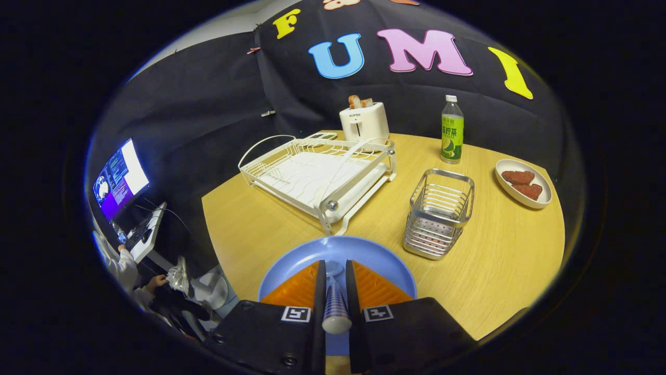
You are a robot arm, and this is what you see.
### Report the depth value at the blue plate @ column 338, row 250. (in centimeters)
24.0

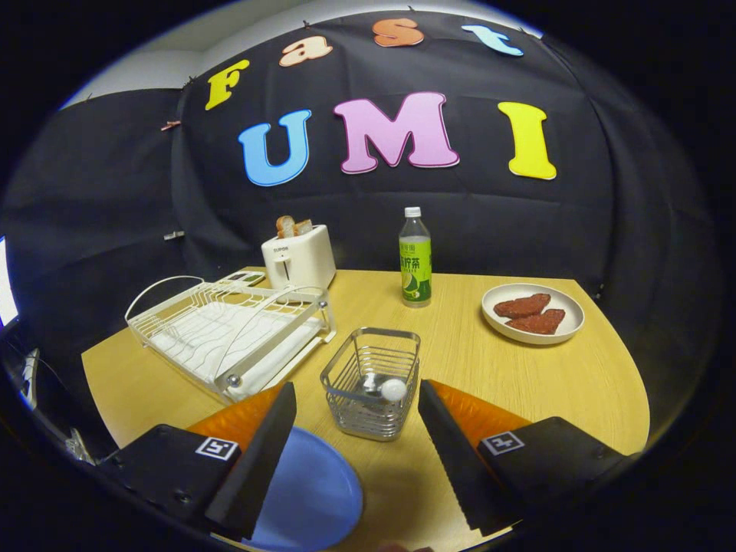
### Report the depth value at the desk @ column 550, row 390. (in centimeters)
21.0

